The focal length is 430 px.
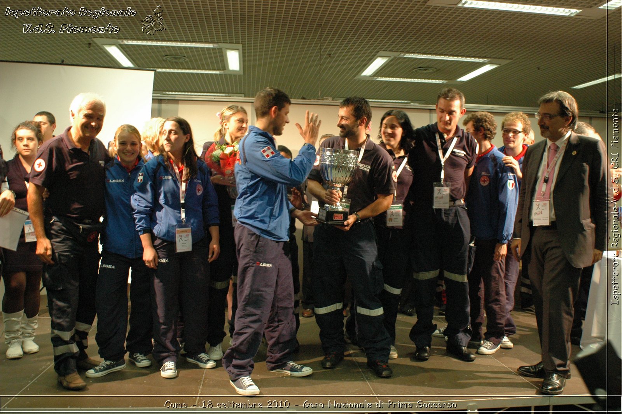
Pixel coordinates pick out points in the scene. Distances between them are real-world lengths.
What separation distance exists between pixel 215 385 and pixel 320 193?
1320mm

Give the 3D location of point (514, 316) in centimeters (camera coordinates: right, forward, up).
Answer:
(202, 429, -109)

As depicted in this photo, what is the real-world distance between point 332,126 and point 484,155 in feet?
6.03

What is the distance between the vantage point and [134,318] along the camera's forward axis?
9.12 feet

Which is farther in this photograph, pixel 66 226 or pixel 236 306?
pixel 236 306

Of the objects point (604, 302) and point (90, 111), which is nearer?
point (90, 111)

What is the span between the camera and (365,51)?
244 inches

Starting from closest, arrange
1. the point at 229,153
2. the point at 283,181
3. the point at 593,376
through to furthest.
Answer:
the point at 593,376 < the point at 283,181 < the point at 229,153

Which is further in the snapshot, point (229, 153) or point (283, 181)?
point (229, 153)

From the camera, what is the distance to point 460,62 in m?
6.71

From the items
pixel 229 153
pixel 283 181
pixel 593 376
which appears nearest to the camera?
pixel 593 376

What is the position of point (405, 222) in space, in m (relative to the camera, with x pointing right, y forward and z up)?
(0.66, 3.01, -0.11)

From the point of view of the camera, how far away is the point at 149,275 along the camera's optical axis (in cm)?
277

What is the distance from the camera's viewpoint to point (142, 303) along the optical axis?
2.78 m

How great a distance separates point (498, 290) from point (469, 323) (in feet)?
1.09

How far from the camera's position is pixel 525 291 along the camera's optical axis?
4.41m

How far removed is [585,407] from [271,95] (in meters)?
2.58

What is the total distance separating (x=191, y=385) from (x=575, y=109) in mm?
2777

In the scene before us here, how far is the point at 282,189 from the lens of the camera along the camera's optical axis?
260 cm

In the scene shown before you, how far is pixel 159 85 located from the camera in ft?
26.6

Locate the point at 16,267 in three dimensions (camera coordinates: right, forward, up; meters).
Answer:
(-2.04, 2.99, -0.42)

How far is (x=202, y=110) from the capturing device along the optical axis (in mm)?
4617

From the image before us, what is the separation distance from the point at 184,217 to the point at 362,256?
3.76 feet
